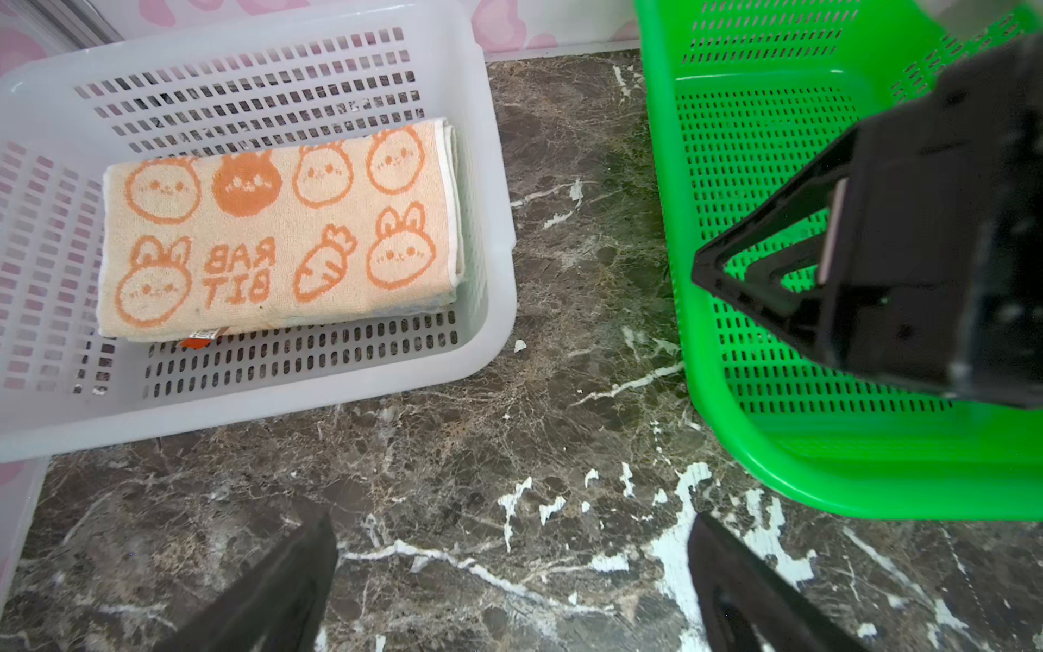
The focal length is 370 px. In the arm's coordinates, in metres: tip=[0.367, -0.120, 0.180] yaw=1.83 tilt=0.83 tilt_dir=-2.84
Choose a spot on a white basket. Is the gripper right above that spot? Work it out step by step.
White basket: pixel (338, 71)
Where the gripper would land: (516, 496)
Offset right in the picture ~ -0.133 m
Offset up in the picture ~ 0.292 m
Picture right, in the arm's axes = (cos(yaw), sin(yaw)) = (cos(1.83), sin(1.83)) = (-0.256, 0.967)
Picture up, in the arm's axes = (-sin(yaw), cos(yaw)) = (-0.967, -0.256)
Move = offset right * picture right + offset up * picture up = -0.133 * (-0.256, 0.967) + 0.292 * (-0.967, -0.256) = (-0.248, -0.203) m
Goal = tip + move = (0.367, -0.120) + (-0.248, -0.203) = (0.119, -0.323) m
Length of the move = sqrt((-0.248)**2 + (-0.203)**2) = 0.320 m
Lined up (within 0.02 m)? 0.320 >= 0.02, so no
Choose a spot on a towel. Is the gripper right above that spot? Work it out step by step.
Towel: pixel (309, 234)
Where the gripper would land: (516, 496)
Offset right in the picture ~ -0.148 m
Offset up in the picture ~ 0.171 m
Picture right, in the arm's axes = (cos(yaw), sin(yaw)) = (cos(1.83), sin(1.83)) = (-0.256, 0.967)
Picture up, in the arm's axes = (-sin(yaw), cos(yaw)) = (-0.967, -0.256)
Move = offset right * picture right + offset up * picture up = -0.148 * (-0.256, 0.967) + 0.171 * (-0.967, -0.256) = (-0.127, -0.187) m
Goal = tip + move = (0.367, -0.120) + (-0.127, -0.187) = (0.240, -0.307) m
Length of the move = sqrt((-0.127)**2 + (-0.187)**2) = 0.226 m
Lined up (within 0.02 m)? 0.226 >= 0.02, so no
